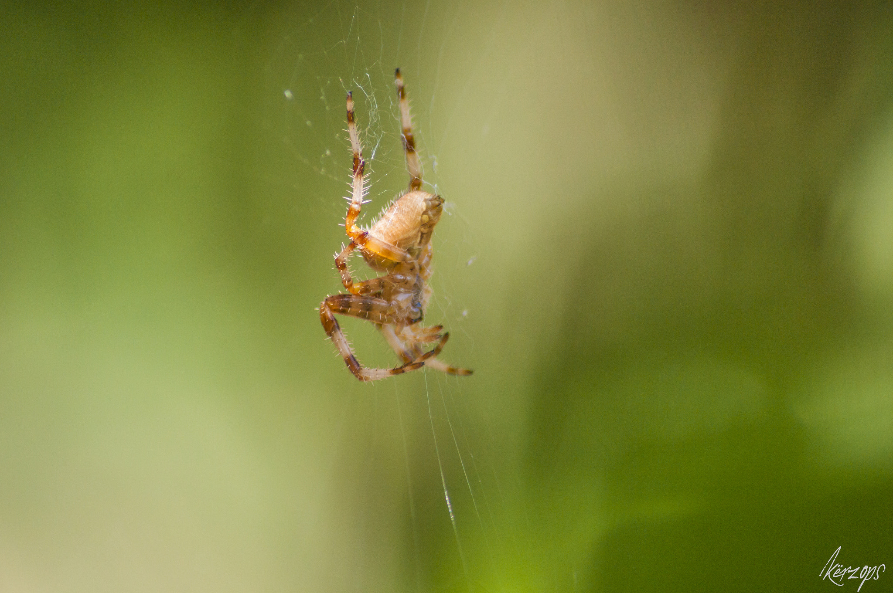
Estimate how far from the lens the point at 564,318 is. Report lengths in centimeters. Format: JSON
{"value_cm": 6.6}
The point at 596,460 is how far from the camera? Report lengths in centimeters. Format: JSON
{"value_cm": 5.2}
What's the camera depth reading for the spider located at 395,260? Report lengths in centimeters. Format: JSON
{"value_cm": 5.0}
